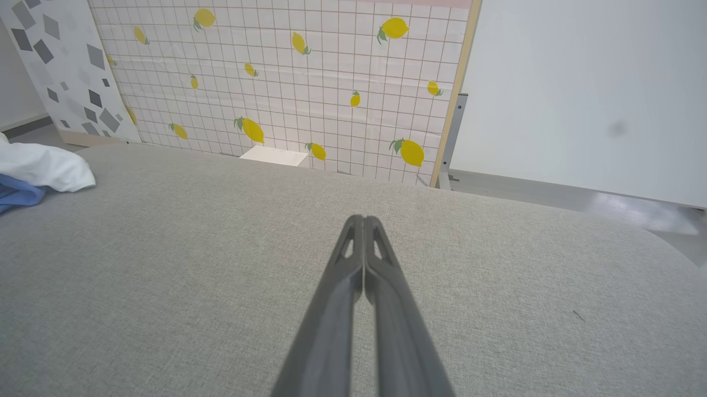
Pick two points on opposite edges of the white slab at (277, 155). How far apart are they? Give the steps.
True span ≈ 22.1 cm
Edge pixels: (247, 151), (307, 160)
Apparent span = √((307 - 247)² + (160 - 151)²) = 61 px
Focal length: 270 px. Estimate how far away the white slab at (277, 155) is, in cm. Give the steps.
Depth = focal length × true span / apparent span = 270 × 22.1 / 61 = 97.8 cm
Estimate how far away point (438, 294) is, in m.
0.251
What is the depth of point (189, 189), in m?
0.377
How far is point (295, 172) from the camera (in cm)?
43.2
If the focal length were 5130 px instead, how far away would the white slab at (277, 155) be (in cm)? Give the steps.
Depth = focal length × true span / apparent span = 5130 × 22.1 / 61 = 1858.6 cm
